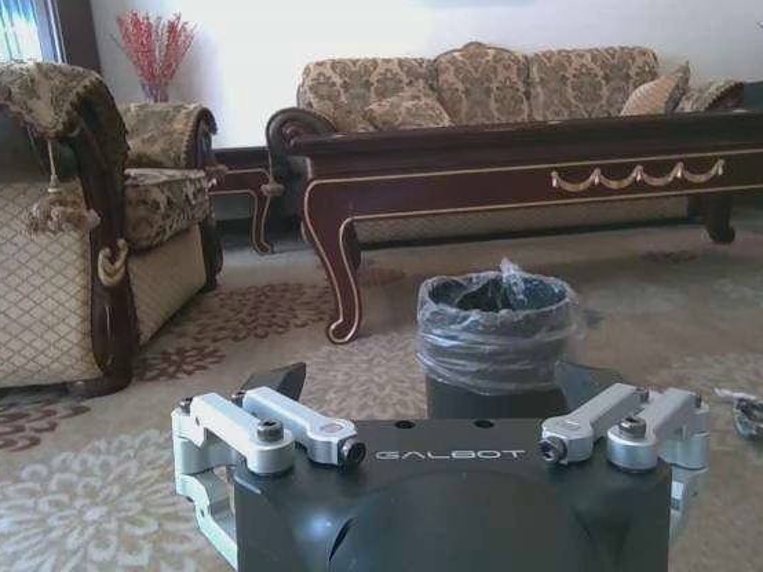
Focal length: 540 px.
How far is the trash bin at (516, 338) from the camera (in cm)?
71.3
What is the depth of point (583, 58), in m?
3.043
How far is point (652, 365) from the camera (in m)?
1.105
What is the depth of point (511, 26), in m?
3.269
